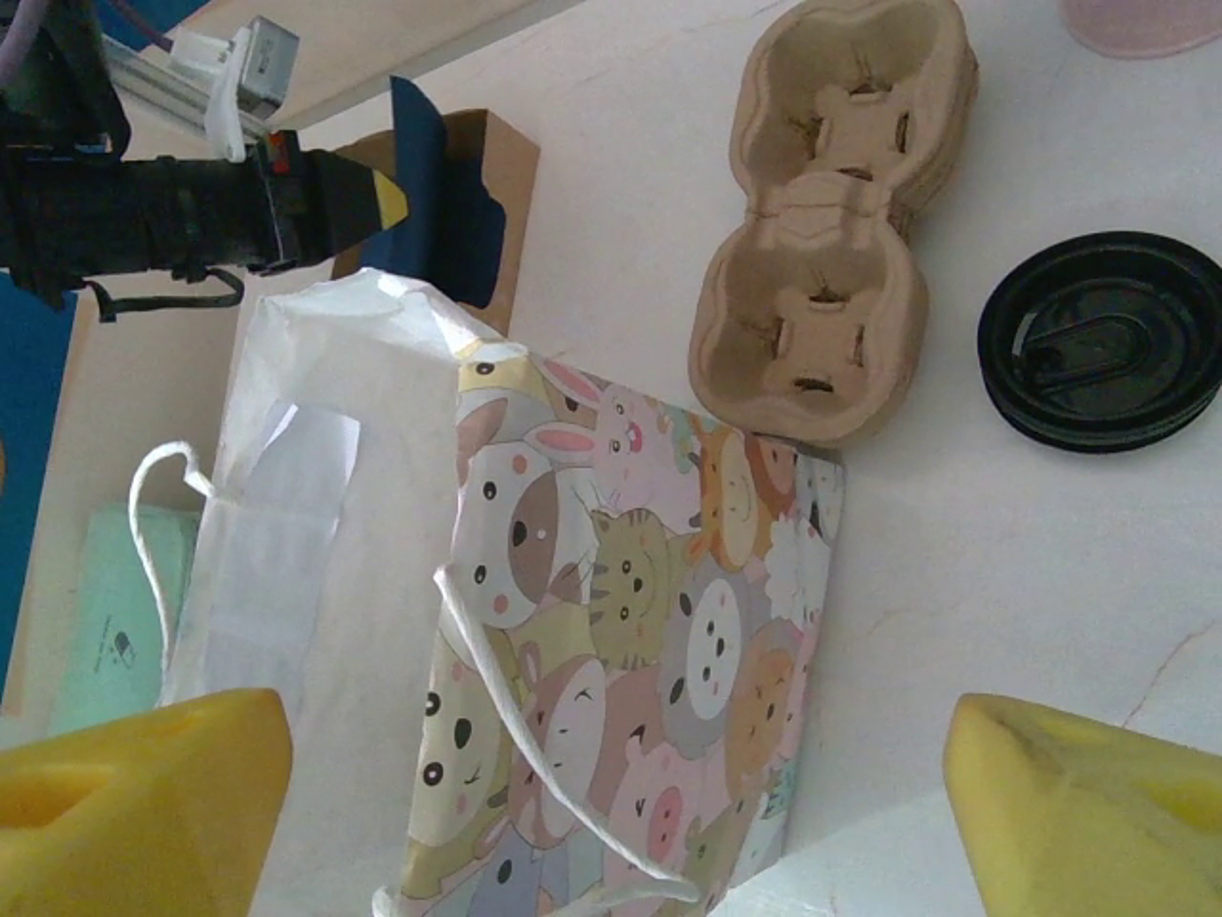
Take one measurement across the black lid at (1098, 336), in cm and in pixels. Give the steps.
True span ≈ 9.3 cm
Edge pixels: (1098, 234), (1098, 453)
Span in the image = 453 - 234 = 219 px
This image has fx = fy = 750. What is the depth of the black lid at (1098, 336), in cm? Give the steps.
Distance = focal length × true span / span in the image = 750 × 9.3 / 219 = 31.8 cm
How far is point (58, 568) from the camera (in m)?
0.73
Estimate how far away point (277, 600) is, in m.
0.28
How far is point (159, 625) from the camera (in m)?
0.64
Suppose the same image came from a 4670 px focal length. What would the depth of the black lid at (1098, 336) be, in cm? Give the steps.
Distance = focal length × true span / span in the image = 4670 × 9.3 / 219 = 198.3 cm
